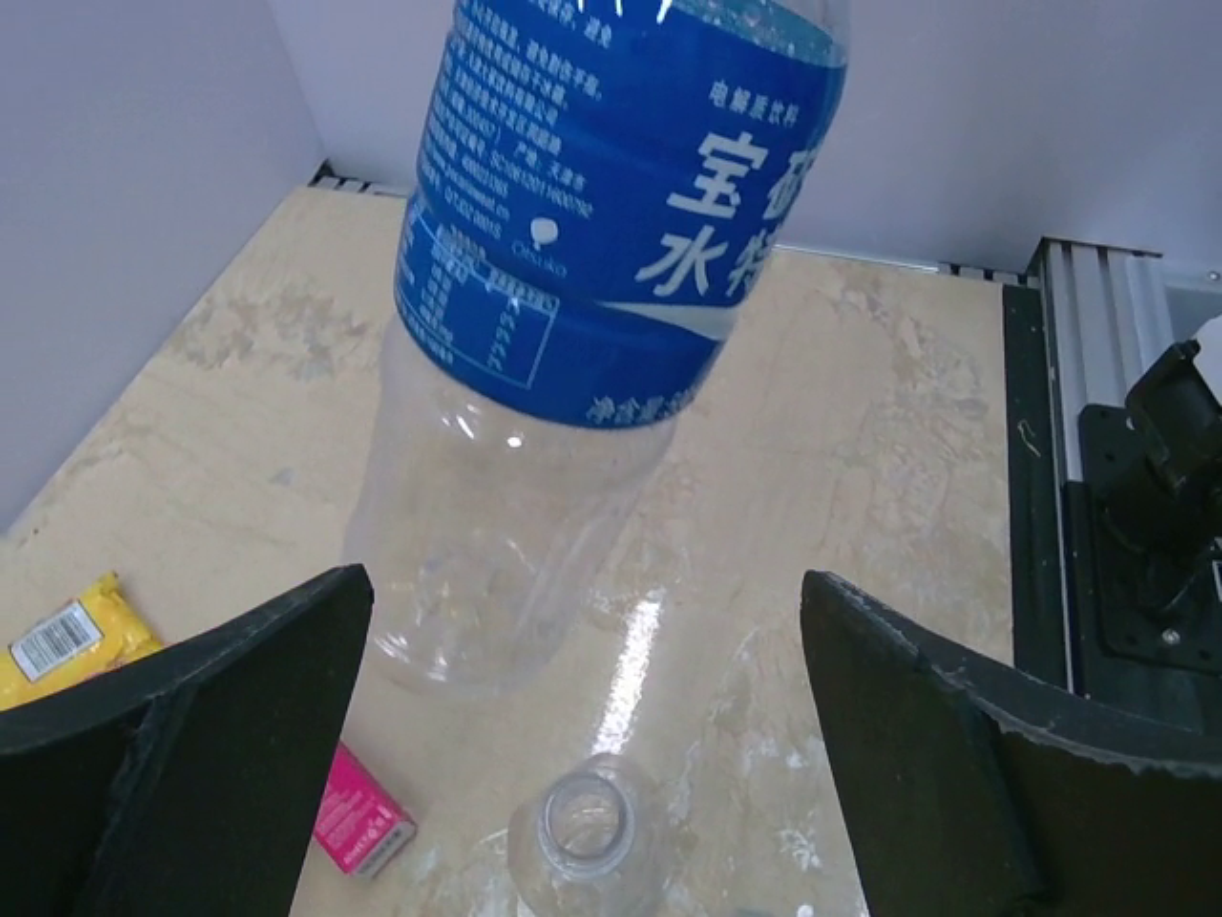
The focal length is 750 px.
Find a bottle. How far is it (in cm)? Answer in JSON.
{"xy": [617, 148], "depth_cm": 10.1}
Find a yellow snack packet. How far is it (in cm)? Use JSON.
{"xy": [96, 635], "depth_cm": 47.2}
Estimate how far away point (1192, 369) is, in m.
0.40
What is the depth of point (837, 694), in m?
0.13
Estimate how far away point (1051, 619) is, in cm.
47.6
